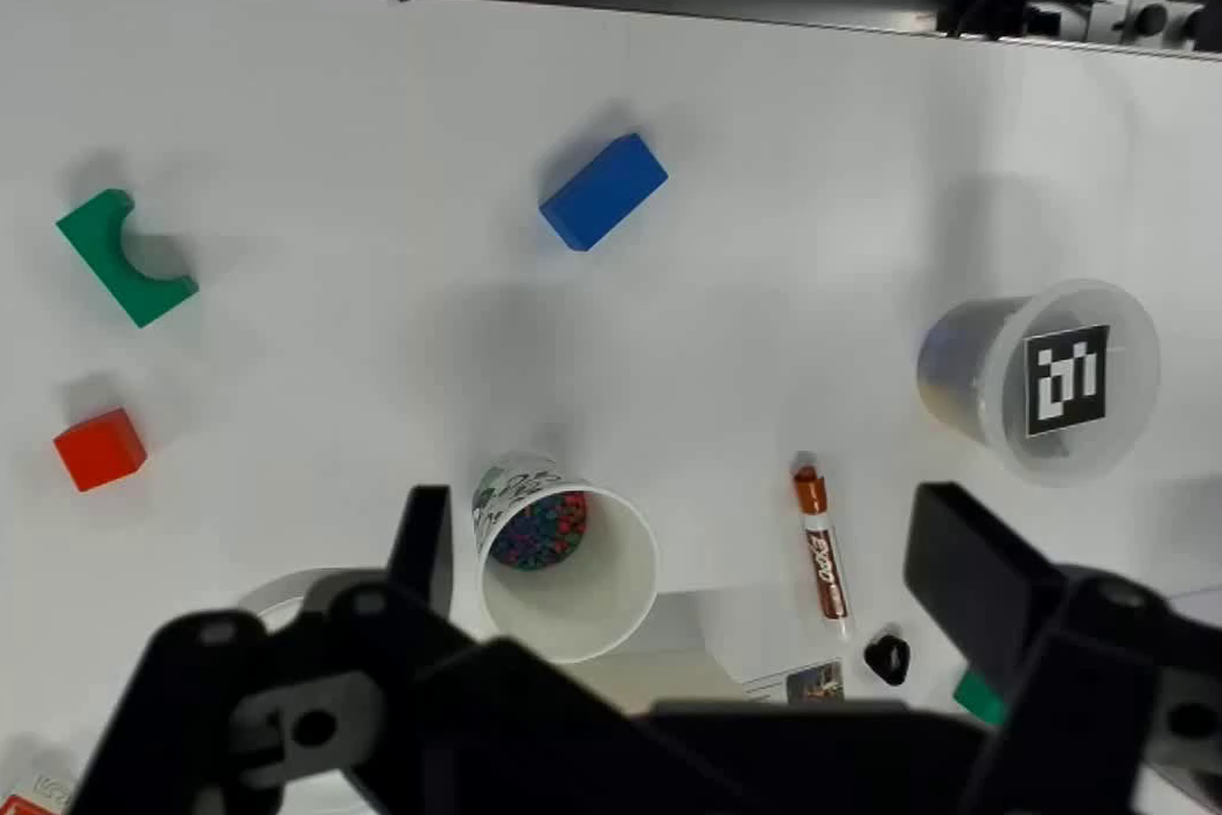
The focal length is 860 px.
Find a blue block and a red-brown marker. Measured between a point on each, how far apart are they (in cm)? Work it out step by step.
Blue block: at (605, 193), depth ≈ 44.1 cm
Red-brown marker: at (825, 558), depth ≈ 54.4 cm
Offset in the image plane ≈ 25.6 cm
Depth offset = 54.4 − 44.1 = 10.3 cm
Straight-line distance = √(offset in the image plane² + depth offset²) = √(25.6² + 10.3²) = 27.6 cm
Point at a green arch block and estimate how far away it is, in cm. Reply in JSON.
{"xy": [120, 265], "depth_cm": 42.0}
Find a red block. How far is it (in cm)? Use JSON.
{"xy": [102, 448], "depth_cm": 43.3}
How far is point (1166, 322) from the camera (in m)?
0.57
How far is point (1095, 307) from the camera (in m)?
0.46
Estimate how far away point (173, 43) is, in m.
0.42
